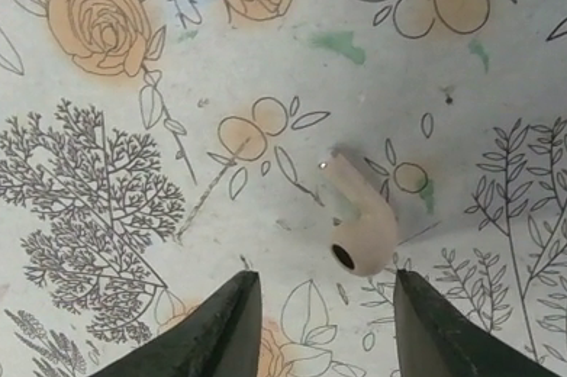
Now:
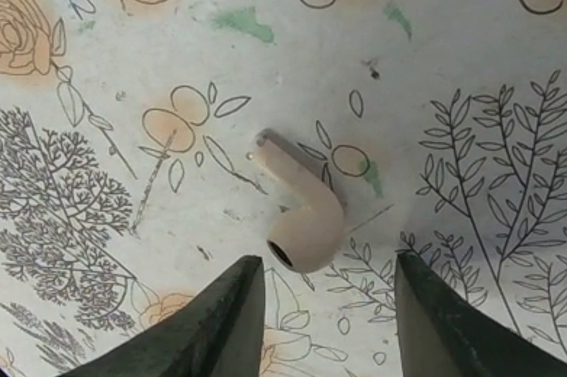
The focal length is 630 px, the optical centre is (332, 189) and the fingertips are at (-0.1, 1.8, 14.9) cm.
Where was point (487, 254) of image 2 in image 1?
[518, 272]
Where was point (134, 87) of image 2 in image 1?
[218, 95]
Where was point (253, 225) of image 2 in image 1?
[302, 236]
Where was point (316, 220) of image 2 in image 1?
[373, 232]
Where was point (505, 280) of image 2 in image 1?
[530, 298]
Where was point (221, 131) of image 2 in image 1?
[294, 142]
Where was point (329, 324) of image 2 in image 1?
[355, 339]
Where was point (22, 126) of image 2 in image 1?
[92, 126]
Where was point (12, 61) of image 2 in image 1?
[102, 61]
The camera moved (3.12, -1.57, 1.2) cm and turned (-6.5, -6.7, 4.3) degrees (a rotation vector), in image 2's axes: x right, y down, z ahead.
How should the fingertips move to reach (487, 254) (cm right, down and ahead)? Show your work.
Same point in image 1: (518, 272)
Lens distortion: small
Corrected for the turn = (518, 272) rotated by (6.5, 6.7, -4.3) degrees = (603, 185)
Parallax in x = 603 - 487 = 116 px
Pixels from centre = 603 - 332 = 271 px
Depth = (focal length · move right - pixels from centre · move ahead) / parallax = (630 · 3.12 - 271 · 1.2) / 116 = (1965.6 - 325.2) / 116 = 1640.4 / 116 = 14.1 cm
Right of the camera = (x - centre x) · depth / focal length = (487 - 332) · 14.1 / 630 = 3.5 cm
Down from the camera = (y - centre y) · depth / focal length = (254 - 189) · 14.1 / 630 = 1.5 cm
Offset = (right, down, depth) - fingertips = (3.5, 1.5, 14.1) - (-0.1, 1.8, 14.9) = (3.6, -0.3, -0.8) cm
Would the fingertips close on that exact spot? maybe
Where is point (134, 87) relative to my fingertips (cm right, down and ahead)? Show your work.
Same point in image 1: (218, 95)
Lens distortion: small
Corrected for the turn = (218, 95) rotated by (6.5, 6.7, -4.3) degrees = (282, 29)
Parallax in x = 282 - 134 = 148 px
Pixels from centre = 282 - 332 = -50 px
Depth = (focal length · move right - pixels from centre · move ahead) / parallax = (630 · 3.12 - (-50) · 1.2) / 148 = (1965.6 - (-60)) / 148 = 2025.6 / 148 = 13.7 cm
Right of the camera = (x - centre x) · depth / focal length = (134 - 332) · 13.7 / 630 = -4.3 cm
Down from the camera = (y - centre y) · depth / focal length = (87 - 189) · 13.7 / 630 = -2.2 cm
Offset = (right, down, depth) - fingertips = (-4.3, -2.2, 13.7) - (-0.1, 1.8, 14.9) = (-4.2, -4.0, -1.2) cm
Would the fingertips close on that exact spot? no
